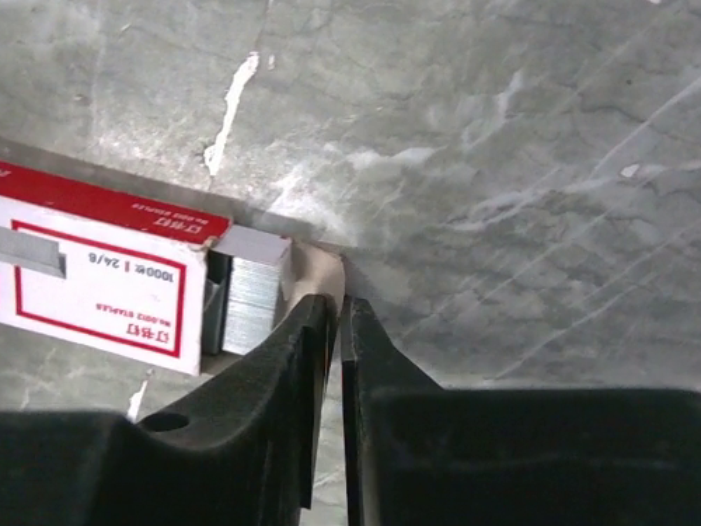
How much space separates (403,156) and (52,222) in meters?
0.08

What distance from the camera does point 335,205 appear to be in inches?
5.61

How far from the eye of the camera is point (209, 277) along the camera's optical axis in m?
0.14

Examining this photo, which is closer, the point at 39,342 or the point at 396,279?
the point at 396,279

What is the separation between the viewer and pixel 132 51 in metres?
0.13

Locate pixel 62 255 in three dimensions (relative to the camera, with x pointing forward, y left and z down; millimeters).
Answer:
(144, 68, -2)

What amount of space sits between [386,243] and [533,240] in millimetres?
34

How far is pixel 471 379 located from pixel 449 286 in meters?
0.03

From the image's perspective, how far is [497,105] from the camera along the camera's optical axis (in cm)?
12.6

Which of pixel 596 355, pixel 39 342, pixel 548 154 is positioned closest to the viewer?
pixel 548 154

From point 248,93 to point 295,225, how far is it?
33mm

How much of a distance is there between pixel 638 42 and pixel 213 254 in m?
0.10

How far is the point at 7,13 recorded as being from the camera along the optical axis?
13.4cm

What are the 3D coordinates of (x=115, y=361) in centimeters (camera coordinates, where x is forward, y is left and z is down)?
(17.6, 6.7, 2.8)

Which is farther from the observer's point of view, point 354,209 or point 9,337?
point 9,337

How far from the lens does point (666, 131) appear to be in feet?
0.40

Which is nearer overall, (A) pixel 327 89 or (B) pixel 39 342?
(A) pixel 327 89

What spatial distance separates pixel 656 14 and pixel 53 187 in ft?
0.45

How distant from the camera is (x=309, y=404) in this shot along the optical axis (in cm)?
11.1

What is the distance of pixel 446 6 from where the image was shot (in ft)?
0.39

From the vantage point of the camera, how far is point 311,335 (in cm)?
12.3

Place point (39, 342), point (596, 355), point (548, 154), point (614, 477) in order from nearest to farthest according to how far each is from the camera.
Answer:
point (614, 477), point (548, 154), point (596, 355), point (39, 342)

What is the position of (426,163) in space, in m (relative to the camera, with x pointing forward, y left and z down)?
(0.134, -0.017, -0.022)
